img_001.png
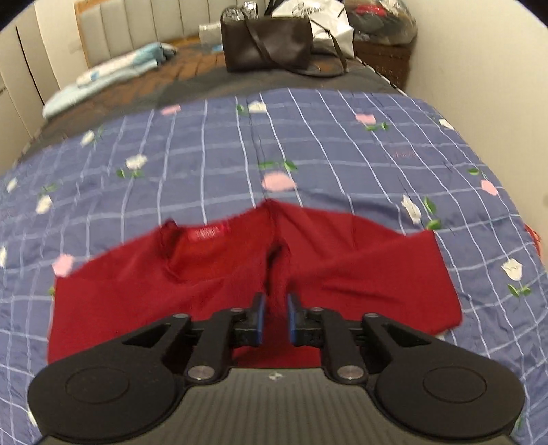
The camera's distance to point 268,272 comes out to 286 millimeters.
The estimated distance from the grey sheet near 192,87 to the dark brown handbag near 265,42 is 283 millimeters.
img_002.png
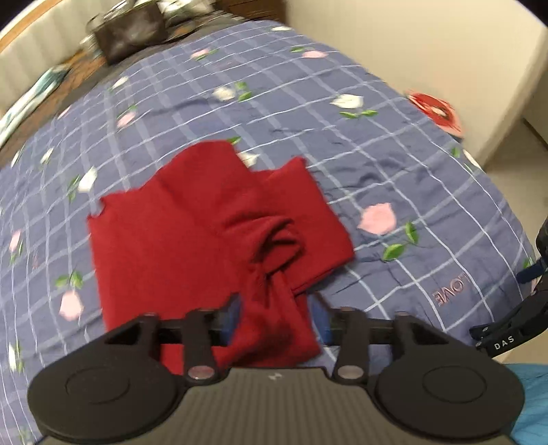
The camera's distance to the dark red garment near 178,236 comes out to 277 millimeters.
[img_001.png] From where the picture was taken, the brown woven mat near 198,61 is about 845 millimeters away.
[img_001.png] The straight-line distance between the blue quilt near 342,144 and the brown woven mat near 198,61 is 838 millimeters.
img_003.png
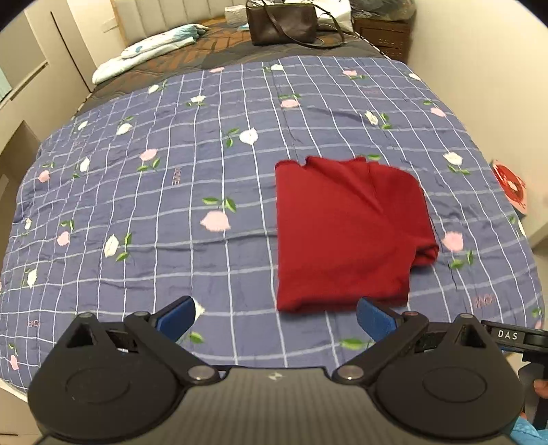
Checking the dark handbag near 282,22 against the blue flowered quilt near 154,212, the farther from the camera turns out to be the dark handbag.
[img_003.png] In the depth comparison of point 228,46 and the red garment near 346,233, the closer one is the red garment near 346,233.
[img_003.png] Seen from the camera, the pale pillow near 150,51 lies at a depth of 981 millimeters.
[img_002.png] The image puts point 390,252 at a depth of 280 millimeters.
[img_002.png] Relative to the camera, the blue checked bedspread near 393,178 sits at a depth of 319 millimeters.
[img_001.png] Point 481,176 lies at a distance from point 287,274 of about 452 millimeters.
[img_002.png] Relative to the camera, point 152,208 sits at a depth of 300 millimeters.
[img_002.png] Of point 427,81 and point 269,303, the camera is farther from point 427,81.
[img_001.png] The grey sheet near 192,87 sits 678 millimeters from the camera.
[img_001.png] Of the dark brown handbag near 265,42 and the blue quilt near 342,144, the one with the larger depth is the dark brown handbag.
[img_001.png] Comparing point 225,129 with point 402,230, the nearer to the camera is point 402,230.
